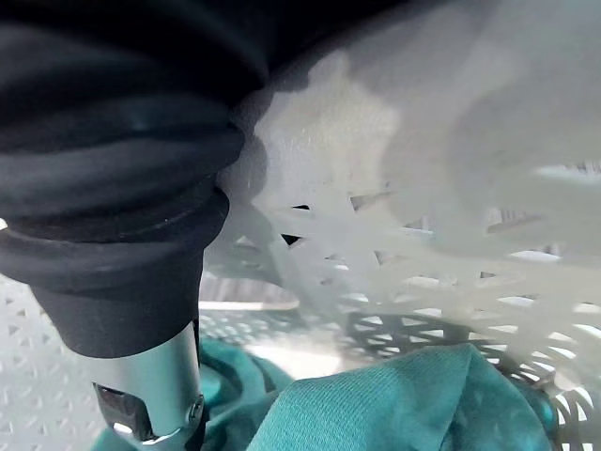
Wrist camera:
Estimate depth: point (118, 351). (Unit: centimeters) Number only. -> 7.4
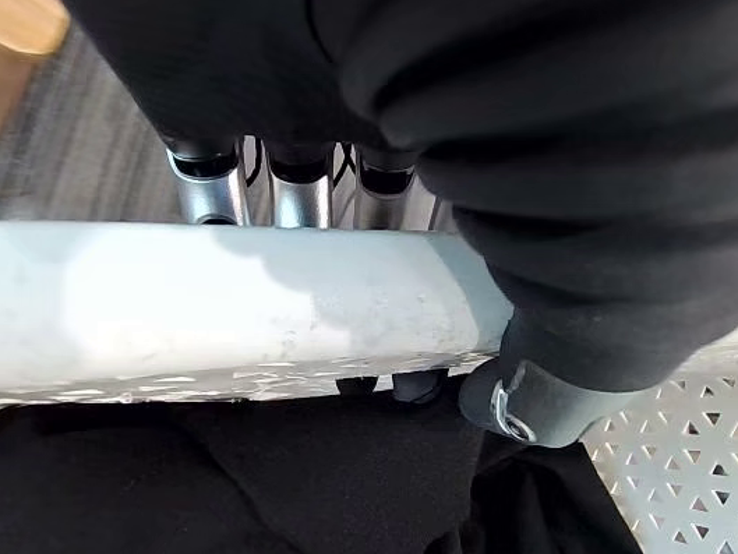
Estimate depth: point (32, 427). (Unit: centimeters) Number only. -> 12.3
